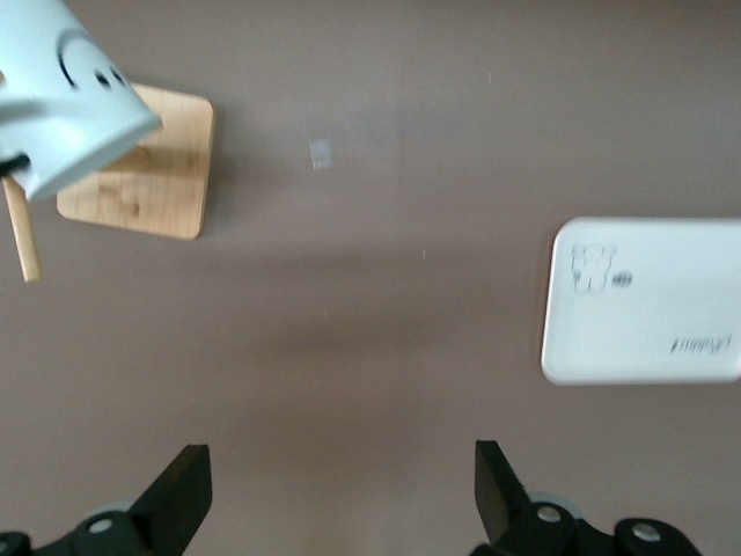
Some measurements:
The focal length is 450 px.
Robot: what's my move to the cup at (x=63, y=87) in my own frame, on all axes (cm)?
left: 16.8, up: 16.6, forward: 10.5
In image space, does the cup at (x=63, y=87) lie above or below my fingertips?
above
